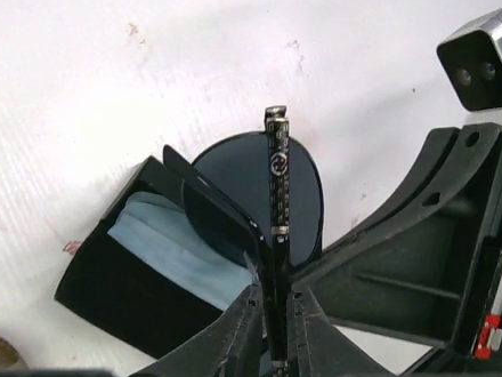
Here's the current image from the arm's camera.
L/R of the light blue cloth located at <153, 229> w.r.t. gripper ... Left
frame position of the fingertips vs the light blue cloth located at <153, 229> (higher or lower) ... Lower
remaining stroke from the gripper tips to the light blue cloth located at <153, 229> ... 0.117 metres
